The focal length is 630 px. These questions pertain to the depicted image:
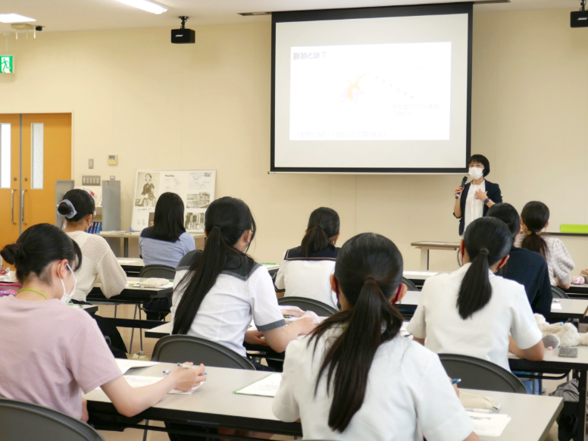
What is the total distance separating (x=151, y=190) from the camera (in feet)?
25.1

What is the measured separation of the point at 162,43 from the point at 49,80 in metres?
1.59

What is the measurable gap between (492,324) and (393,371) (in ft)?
3.13

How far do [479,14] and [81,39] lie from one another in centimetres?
473

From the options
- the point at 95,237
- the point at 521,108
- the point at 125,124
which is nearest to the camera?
the point at 95,237

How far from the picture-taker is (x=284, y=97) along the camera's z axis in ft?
22.4

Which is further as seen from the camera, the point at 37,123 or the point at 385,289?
the point at 37,123

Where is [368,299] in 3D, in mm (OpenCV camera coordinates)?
(145, 154, 1227)

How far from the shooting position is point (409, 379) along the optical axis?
1211 millimetres

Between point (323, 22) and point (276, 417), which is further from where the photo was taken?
point (323, 22)

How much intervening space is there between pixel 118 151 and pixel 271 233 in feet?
7.22

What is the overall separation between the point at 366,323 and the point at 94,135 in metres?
7.26

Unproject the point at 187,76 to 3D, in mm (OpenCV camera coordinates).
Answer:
(-1266, -1707, 7518)

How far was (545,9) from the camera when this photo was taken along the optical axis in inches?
250

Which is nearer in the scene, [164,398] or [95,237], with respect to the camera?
[164,398]

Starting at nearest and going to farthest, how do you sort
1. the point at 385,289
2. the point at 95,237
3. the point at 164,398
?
the point at 385,289, the point at 164,398, the point at 95,237

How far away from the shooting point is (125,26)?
7.58m

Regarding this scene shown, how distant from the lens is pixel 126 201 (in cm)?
783

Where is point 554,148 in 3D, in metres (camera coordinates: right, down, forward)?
(2.64, -0.73, 6.41)

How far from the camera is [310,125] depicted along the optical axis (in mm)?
6789

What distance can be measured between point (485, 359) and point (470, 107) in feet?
15.6

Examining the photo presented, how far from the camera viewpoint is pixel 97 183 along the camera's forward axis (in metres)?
7.86

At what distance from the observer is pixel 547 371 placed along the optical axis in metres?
2.15
